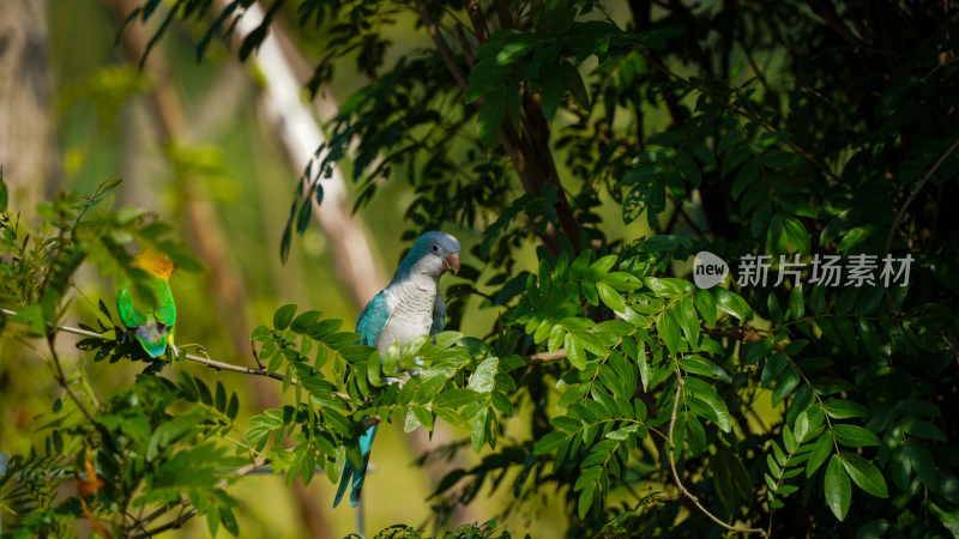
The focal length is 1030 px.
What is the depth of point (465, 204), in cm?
117.2
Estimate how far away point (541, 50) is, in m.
0.889
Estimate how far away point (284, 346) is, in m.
0.841
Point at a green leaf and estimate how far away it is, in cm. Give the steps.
Pixel: (837, 488)
Edges: (833, 455), (842, 519)
Size in pixels = √((842 − 833)² + (519 − 455)²) = 65 px
Actual size ≈ 5.4 cm
Distance = focal length × actual size / size in pixels = 1030 × 5.4 / 65 = 85.6 cm
